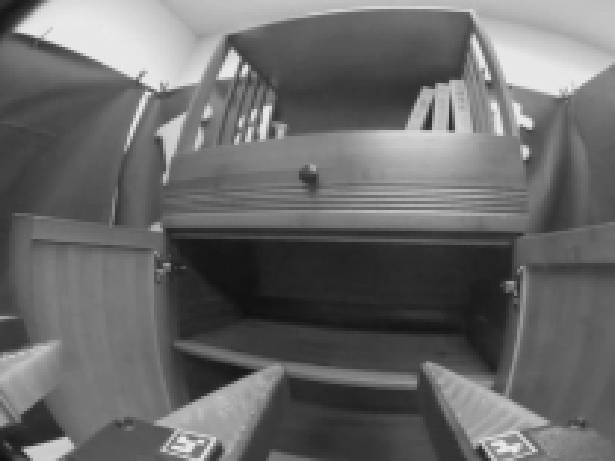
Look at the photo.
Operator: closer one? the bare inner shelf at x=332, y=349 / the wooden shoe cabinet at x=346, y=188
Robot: the wooden shoe cabinet
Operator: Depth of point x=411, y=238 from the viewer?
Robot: 340mm
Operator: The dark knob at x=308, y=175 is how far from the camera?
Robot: 371mm
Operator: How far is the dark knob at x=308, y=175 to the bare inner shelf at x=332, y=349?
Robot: 338mm
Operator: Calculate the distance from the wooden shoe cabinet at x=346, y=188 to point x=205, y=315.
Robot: 398mm
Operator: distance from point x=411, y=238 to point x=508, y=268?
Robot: 143mm
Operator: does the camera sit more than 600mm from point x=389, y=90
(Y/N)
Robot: Y
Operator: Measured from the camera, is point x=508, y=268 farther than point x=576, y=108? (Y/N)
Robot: N
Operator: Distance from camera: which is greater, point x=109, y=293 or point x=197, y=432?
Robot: point x=109, y=293
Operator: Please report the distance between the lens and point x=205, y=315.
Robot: 547mm
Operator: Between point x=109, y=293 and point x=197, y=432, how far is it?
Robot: 367mm
